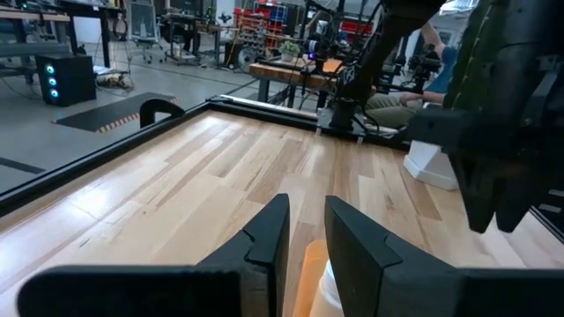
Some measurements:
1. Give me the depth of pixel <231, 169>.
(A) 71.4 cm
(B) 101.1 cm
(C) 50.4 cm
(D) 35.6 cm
(C) 50.4 cm
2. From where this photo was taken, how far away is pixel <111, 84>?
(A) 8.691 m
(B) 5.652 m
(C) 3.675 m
(C) 3.675 m
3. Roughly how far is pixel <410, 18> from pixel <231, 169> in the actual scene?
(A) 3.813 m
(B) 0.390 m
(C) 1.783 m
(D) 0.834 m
(B) 0.390 m
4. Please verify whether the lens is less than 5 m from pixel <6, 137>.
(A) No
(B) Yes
(B) Yes
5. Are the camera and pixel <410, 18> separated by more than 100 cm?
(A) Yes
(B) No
(B) No
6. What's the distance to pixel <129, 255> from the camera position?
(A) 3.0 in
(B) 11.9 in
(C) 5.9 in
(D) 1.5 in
(B) 11.9 in
